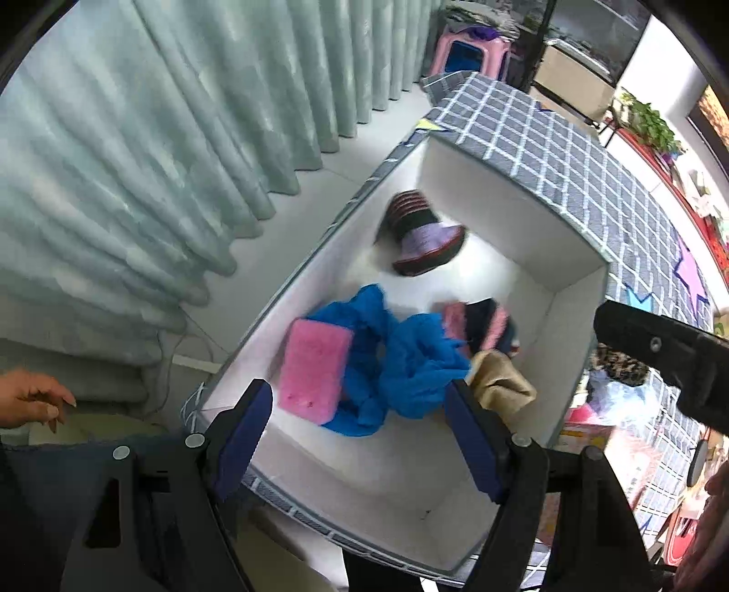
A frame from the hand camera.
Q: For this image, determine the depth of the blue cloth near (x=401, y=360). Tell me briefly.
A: Approximately 18.7cm.
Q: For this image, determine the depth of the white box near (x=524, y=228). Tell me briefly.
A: Approximately 22.1cm.
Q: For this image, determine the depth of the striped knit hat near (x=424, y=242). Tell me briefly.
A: Approximately 22.6cm.
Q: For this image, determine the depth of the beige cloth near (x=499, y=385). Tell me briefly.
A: Approximately 17.6cm.
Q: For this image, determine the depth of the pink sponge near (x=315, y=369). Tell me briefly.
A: Approximately 18.9cm.
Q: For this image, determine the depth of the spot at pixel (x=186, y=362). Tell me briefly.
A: Approximately 77.6cm.
